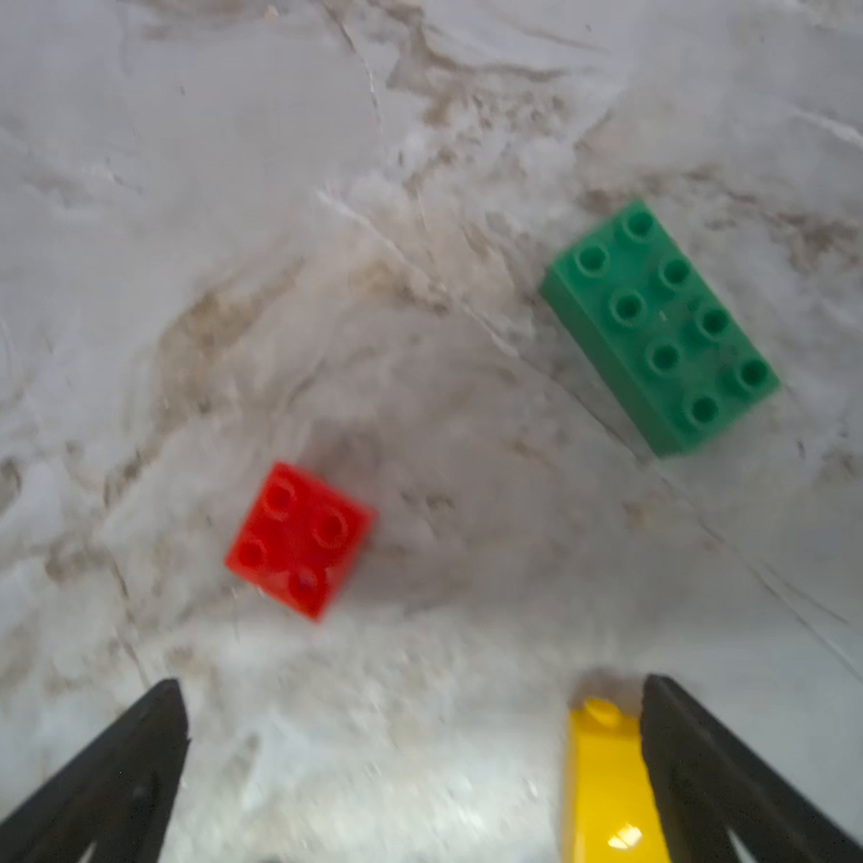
<question>How wide is the red four-stud brick located at (300,539) from the gripper's point of view? Give it in m. Round it.</question>
<answer>about 0.03 metres</answer>
<question>What's the physical length of the green eight-stud brick located at (661,325)? Give it in m. Round it.</question>
<answer>about 0.06 metres</answer>
<question>Say how far the red four-stud brick located at (300,539) is from the yellow brick located at (607,778). Give it in m. Round it.</question>
<answer>about 0.10 metres</answer>
